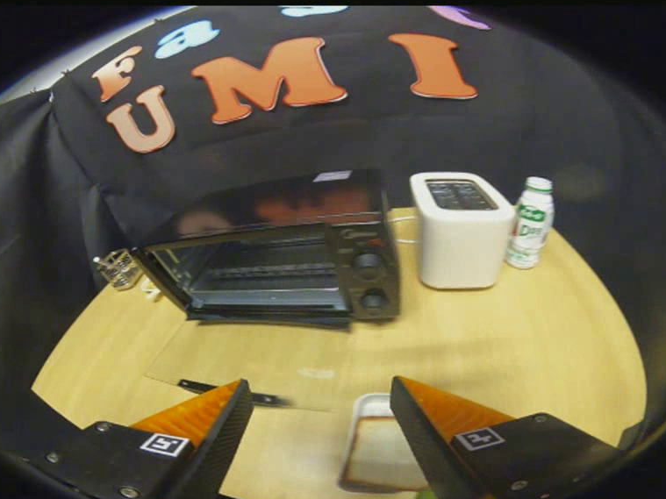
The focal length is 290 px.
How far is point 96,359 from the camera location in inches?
16.46

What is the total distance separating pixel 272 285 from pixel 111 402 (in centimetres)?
39.9

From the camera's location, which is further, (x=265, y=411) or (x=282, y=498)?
(x=265, y=411)

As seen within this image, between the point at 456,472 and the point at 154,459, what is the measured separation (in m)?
0.090

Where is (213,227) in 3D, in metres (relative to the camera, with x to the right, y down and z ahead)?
(-0.150, -0.035, 0.343)

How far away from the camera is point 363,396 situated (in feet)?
0.898

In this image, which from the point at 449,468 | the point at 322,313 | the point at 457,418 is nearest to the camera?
the point at 449,468

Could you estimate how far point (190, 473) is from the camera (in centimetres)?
5.1

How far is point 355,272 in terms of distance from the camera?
0.973ft

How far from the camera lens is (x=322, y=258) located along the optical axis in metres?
0.492

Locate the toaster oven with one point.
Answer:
[283, 253]

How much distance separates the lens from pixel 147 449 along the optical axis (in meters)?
0.053

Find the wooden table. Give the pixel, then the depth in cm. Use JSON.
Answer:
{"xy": [520, 337], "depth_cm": 30.9}

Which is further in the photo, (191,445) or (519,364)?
(519,364)

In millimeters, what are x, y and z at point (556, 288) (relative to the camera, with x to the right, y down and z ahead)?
(367, 55, 361)

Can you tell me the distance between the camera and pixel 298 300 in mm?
416

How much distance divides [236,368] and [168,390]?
0.128m

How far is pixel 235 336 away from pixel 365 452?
27.9 centimetres

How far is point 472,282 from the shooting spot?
0.385m
